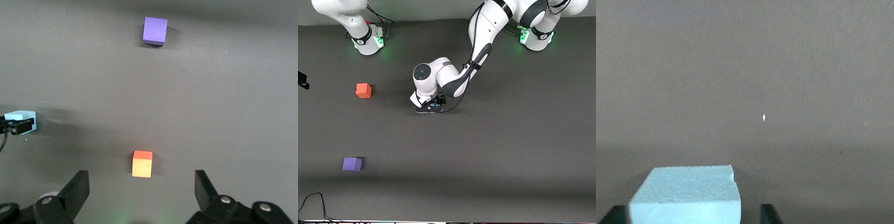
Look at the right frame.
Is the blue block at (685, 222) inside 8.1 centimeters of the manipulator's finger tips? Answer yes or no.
yes

